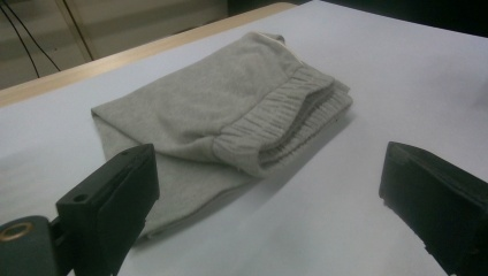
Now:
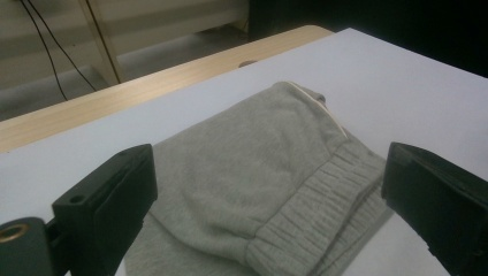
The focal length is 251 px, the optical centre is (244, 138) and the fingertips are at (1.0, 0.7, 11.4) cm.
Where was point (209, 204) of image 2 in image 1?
[181, 119]
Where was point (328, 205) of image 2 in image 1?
[283, 107]
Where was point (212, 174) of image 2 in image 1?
[185, 103]
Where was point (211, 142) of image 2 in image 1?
[184, 83]
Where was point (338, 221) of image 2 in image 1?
[292, 116]
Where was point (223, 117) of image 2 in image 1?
[196, 66]
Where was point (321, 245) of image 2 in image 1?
[277, 133]
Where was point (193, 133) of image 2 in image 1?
[169, 79]
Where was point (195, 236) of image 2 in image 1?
[170, 146]
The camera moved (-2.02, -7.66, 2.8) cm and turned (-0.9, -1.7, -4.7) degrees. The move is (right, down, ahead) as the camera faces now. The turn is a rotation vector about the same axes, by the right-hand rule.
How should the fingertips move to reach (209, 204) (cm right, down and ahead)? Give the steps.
In image 1: (181, 119)
Lens distortion: small
Corrected for the turn = (181, 119) rotated by (0.9, 1.7, 4.7) degrees = (191, 110)
Shift in y = 110 - 204 = -94 px
Pixels from centre = 110 - 138 = -28 px
Depth = (focal length * move down - pixels from centre * move ahead) / shift = (251 * (-7.66) - (-28) * 2.8) / (-94) = (-1922.66 - (-78.4)) / (-94) = -1844.26 / (-94) = 19.6 cm
Right of the camera = (x - centre x) * depth / focal length = (209 - 244) * 19.6 / 251 = -2.7 cm
Down from the camera = (y - centre y) * depth / focal length = (204 - 138) * 19.6 / 251 = 5.2 cm
From the fingertips = (right, down, depth) - fingertips = (-2.7, 5.2, 19.6) - (1.0, 0.7, 11.4) = (-3.7, 4.5, 8.2) cm
Between the fingers? no
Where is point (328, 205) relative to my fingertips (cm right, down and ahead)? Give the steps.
In image 1: (283, 107)
Lens distortion: small
Corrected for the turn = (283, 107) rotated by (0.9, 1.7, 4.7) degrees = (293, 106)
Shift in y = 106 - 205 = -99 px
Pixels from centre = 106 - 138 = -32 px
Depth = (focal length * move down - pixels from centre * move ahead) / shift = (251 * (-7.66) - (-32) * 2.8) / (-99) = (-1922.66 - (-89.6)) / (-99) = -1833.06 / (-99) = 18.5 cm
Right of the camera = (x - centre x) * depth / focal length = (328 - 244) * 18.5 / 251 = 6.2 cm
Down from the camera = (y - centre y) * depth / focal length = (205 - 138) * 18.5 / 251 = 4.9 cm
From the fingertips = (right, down, depth) - fingertips = (6.2, 4.9, 18.5) - (1.0, 0.7, 11.4) = (5.2, 4.2, 7.1) cm
Between the fingers? no
